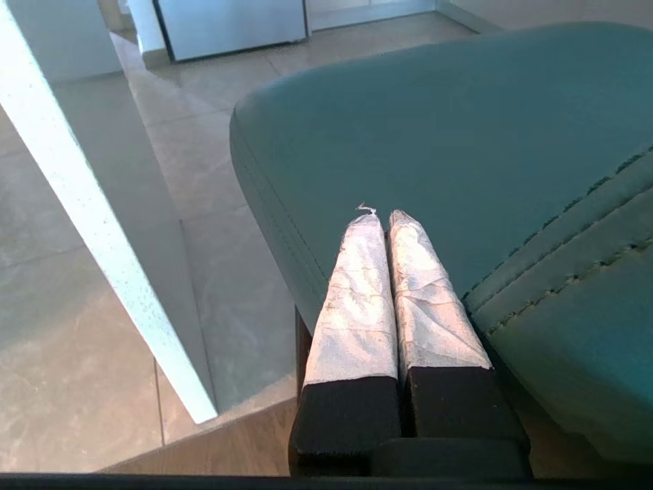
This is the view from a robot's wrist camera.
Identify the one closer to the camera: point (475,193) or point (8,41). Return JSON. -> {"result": "point (475,193)"}
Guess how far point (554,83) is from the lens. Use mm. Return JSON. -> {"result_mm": 357}
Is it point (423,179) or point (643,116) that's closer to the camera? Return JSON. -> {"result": "point (423,179)"}
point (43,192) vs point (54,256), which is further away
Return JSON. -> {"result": "point (43,192)"}
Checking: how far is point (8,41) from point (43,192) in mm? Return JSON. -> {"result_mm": 1130}
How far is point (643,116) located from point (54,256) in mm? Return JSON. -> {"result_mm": 1228}
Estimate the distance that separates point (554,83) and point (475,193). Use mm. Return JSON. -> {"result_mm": 178}
